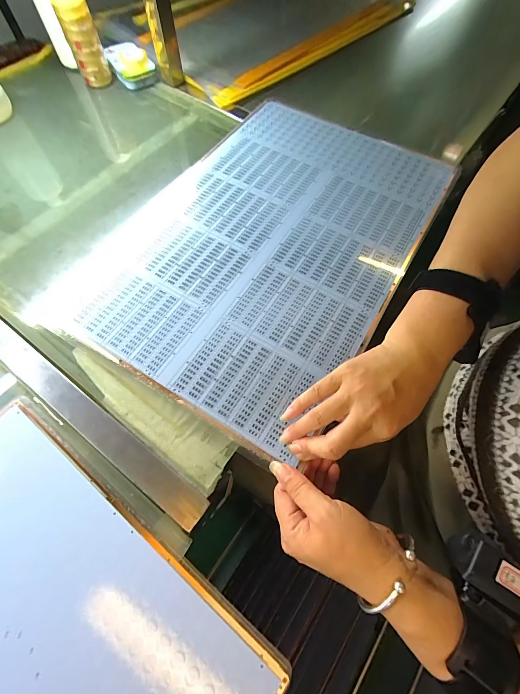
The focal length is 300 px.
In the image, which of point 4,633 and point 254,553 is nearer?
point 254,553

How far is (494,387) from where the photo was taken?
0.288 metres

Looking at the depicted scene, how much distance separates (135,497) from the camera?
28.0 cm

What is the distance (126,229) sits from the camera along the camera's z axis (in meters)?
0.408

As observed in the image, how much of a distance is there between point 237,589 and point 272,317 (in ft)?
1.807

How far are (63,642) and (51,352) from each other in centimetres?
160.4

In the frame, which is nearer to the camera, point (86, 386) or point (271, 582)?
point (86, 386)

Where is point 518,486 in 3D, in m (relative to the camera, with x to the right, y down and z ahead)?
(0.213, 0.115, 0.248)

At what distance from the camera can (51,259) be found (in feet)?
1.285

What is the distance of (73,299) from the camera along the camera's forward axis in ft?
1.193

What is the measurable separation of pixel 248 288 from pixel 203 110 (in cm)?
37.1

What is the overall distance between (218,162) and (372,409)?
1.406 feet

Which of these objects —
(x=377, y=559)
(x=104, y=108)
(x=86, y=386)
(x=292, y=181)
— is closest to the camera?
(x=377, y=559)

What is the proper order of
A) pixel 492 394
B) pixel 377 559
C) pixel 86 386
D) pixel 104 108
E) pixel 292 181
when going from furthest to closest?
1. pixel 104 108
2. pixel 292 181
3. pixel 86 386
4. pixel 492 394
5. pixel 377 559

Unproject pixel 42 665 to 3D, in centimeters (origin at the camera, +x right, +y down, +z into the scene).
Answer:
(-84.4, 123.4, 116.6)

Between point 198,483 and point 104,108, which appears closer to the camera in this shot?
point 198,483

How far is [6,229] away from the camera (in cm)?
40.9

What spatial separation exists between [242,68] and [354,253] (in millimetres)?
872

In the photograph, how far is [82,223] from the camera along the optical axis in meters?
0.413

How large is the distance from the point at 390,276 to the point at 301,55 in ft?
1.839

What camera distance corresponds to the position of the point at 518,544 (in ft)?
0.827

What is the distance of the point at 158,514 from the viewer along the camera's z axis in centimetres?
27.6

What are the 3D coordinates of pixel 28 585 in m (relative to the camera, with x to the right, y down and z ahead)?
(-0.973, 1.001, 1.269)
